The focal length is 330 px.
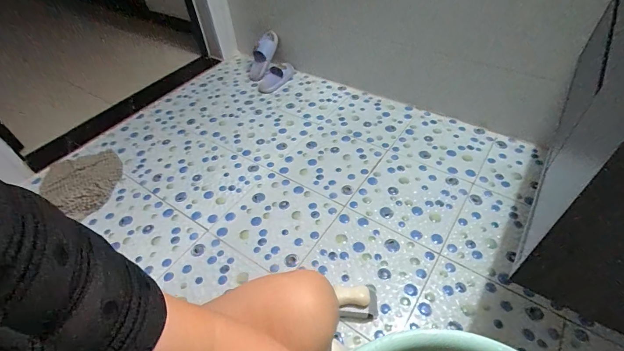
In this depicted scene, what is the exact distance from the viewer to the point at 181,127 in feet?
4.323

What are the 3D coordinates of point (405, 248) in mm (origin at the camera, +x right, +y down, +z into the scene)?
(255, 200, 895)

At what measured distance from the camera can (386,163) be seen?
112.4 cm

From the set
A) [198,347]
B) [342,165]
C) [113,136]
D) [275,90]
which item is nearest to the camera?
[198,347]

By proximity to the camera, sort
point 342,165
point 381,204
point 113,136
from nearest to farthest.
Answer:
point 381,204 < point 342,165 < point 113,136

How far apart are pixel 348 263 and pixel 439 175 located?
44.4cm

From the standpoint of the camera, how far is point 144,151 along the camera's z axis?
123.9cm

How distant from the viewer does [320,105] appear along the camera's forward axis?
4.610 ft

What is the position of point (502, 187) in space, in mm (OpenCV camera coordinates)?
(592, 38, 1019)

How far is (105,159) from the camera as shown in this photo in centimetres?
118.6

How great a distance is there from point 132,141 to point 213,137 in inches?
11.83

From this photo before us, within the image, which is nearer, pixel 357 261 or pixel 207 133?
pixel 357 261

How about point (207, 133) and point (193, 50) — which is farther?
point (193, 50)

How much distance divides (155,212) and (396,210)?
30.11 inches

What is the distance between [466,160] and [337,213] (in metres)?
0.488

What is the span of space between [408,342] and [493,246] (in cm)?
65.3

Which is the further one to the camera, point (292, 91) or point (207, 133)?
point (292, 91)

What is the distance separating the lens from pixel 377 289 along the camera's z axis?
0.815 meters

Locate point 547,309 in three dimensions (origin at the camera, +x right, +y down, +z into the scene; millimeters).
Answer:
(549, 311, 762)

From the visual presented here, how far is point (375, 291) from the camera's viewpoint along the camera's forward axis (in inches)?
31.90

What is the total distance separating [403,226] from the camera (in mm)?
941

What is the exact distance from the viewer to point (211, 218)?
39.69 inches

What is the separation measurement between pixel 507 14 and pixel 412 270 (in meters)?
1.016
